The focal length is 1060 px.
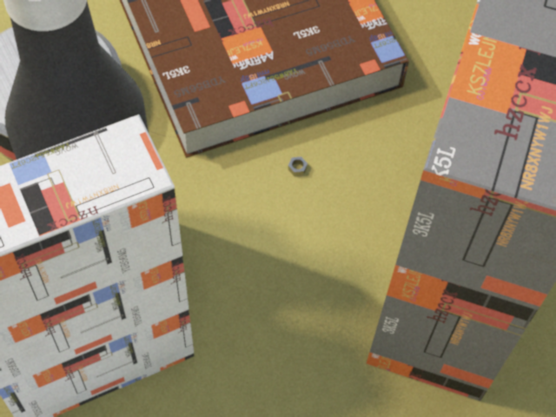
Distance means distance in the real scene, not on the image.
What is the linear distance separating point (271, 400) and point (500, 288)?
0.158 m

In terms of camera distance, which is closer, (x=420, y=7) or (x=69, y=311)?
(x=69, y=311)

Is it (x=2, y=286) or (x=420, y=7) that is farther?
(x=420, y=7)

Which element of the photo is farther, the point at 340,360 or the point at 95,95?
the point at 340,360

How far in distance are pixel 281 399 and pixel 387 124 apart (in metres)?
0.179

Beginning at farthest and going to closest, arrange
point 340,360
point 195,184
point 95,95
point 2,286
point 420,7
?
1. point 420,7
2. point 195,184
3. point 340,360
4. point 95,95
5. point 2,286

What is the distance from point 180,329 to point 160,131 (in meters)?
0.148

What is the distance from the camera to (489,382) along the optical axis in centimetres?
51.9

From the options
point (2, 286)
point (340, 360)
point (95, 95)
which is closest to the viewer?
point (2, 286)

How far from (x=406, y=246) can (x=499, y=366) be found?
0.105m

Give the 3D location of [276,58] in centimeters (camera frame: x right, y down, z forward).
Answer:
(-0.1, -8.6, 61.1)

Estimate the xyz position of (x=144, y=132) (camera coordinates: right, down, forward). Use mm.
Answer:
(-51, -29, 403)

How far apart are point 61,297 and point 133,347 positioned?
8.5 centimetres

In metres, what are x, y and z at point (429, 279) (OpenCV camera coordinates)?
(0.064, 0.030, 0.447)

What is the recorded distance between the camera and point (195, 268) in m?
0.576

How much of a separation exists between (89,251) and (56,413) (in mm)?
156

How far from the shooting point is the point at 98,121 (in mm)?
431

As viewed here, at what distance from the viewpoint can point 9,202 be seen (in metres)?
0.387

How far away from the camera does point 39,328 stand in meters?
0.442

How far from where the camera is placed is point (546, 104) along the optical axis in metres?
0.391

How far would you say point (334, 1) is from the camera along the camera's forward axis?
632 mm

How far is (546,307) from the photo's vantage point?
571 mm

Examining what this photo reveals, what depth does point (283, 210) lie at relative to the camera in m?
0.594
